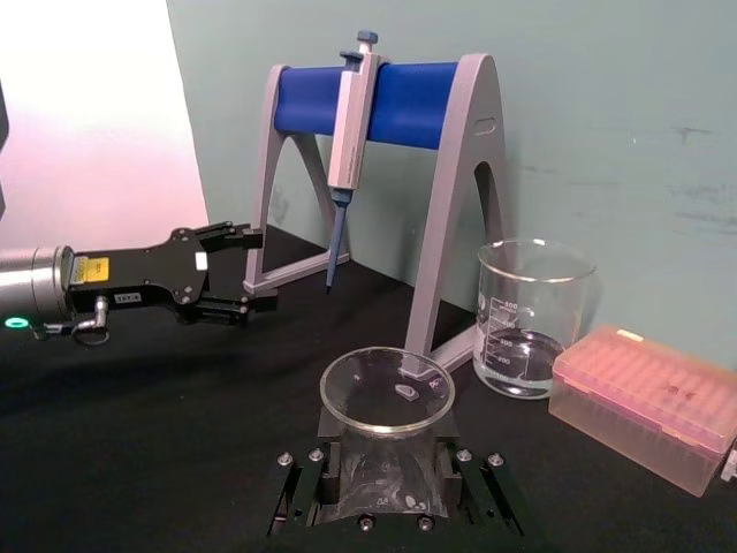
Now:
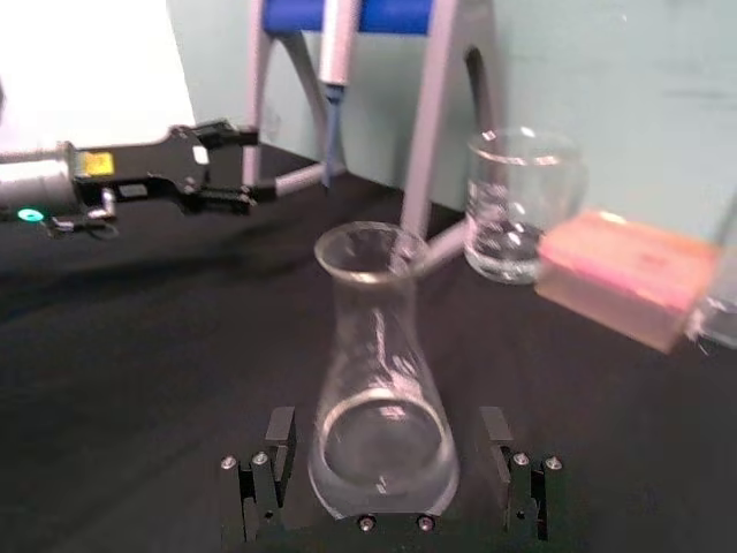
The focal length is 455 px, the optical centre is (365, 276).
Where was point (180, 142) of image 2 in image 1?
[181, 245]
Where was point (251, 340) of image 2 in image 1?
[241, 462]
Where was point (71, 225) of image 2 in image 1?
[60, 327]
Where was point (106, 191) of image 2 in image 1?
[99, 300]
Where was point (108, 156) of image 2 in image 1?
[106, 261]
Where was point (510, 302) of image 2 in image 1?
[522, 424]
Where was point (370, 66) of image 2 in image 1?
[378, 163]
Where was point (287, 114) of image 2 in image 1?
[295, 200]
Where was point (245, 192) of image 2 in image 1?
[244, 303]
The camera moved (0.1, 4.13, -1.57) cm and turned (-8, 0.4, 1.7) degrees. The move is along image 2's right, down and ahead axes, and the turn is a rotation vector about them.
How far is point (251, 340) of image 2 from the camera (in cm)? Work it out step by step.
In image 1: (241, 462)
Lens distortion: small
With the camera's turn undone = (241, 462) rotated by (8, -0.4, -1.7) degrees = (248, 395)
Disparity in y = 395 - 340 = 55 px
Pixels from centre = 395 - 276 = 119 px
Depth = (focal length * move down - pixels from centre * move ahead) / disparity = (455 * 4.13 - 119 * (-1.57)) / 55 = (1879.15 - (-186.83)) / 55 = 2065.98 / 55 = 37.6 cm
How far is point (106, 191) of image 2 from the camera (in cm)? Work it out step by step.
In image 1: (99, 300)
Lens distortion: small
With the camera's turn undone = (99, 300) rotated by (8, -0.4, -1.7) degrees = (94, 244)
Disparity in y = 244 - 191 = 53 px
Pixels from centre = 244 - 276 = -32 px
Depth = (focal length * move down - pixels from centre * move ahead) / disparity = (455 * 4.13 - (-32) * (-1.57)) / 53 = (1879.15 - 50.24) / 53 = 1828.91 / 53 = 34.5 cm
